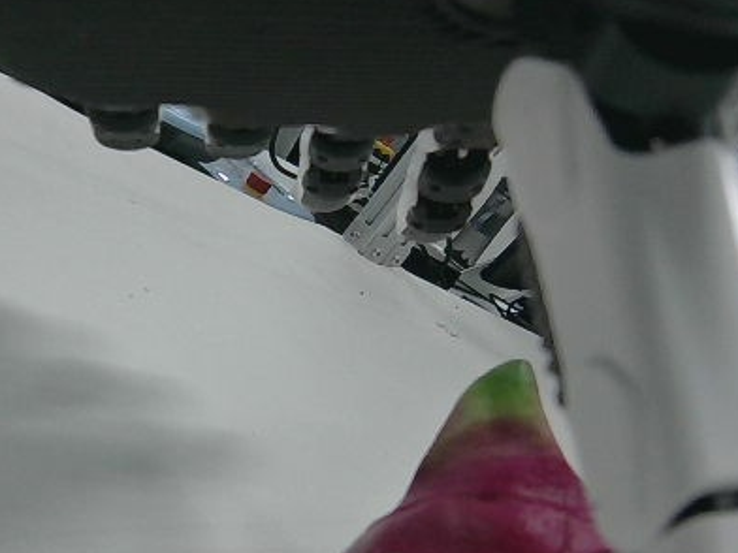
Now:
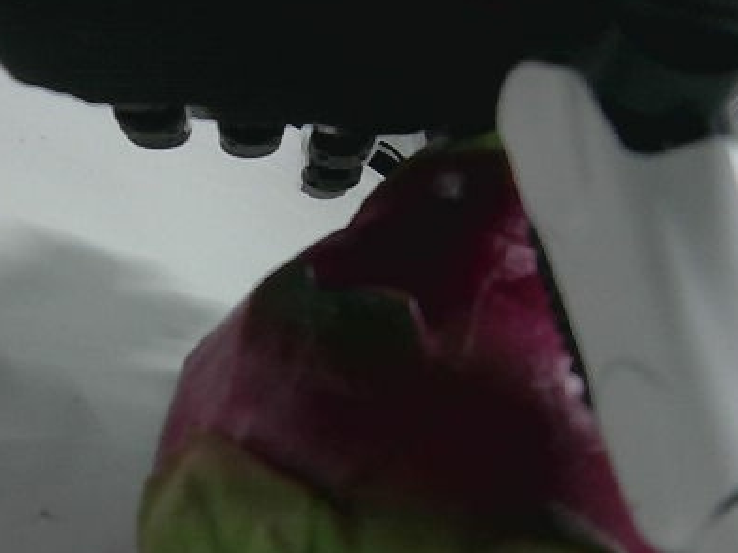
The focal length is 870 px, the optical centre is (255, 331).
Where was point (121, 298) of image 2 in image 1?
[235, 462]
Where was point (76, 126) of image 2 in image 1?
[167, 270]
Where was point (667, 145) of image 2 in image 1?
on the gripper
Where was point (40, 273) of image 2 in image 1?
[173, 446]
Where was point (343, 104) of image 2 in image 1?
on the gripper
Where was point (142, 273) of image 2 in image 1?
[245, 431]
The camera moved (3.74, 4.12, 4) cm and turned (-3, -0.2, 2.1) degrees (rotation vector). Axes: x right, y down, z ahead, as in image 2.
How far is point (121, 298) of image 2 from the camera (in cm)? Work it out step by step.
Match in image 1: (235, 462)
Lens distortion: small
Corrected for the turn = (235, 462) rotated by (3, 0.2, -2.1) degrees = (242, 416)
Shift in x = 242 − 121 = 121 px
Pixels from centre = 242 − 255 = -13 px
Depth = (focal length × move right − pixels from centre × move ahead) ÷ shift = (870 × 3.74 − (-13) × 4) ÷ 121 = (3253.8 − (-52)) ÷ 121 = 3305.8 ÷ 121 = 27.3 cm
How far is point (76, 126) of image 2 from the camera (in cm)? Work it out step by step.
Match in image 1: (167, 270)
Lens distortion: small
Corrected for the turn = (167, 270) rotated by (3, 0.2, -2.1) degrees = (167, 227)
Shift in y = 227 − 126 = 101 px
Pixels from centre = 227 − 331 = -104 px
Depth = (focal length × move down − pixels from centre × move ahead) ÷ shift = (870 × 4.12 − (-104) × 4) ÷ 101 = (3584.4 − (-416)) ÷ 101 = 4000.4 ÷ 101 = 39.6 cm
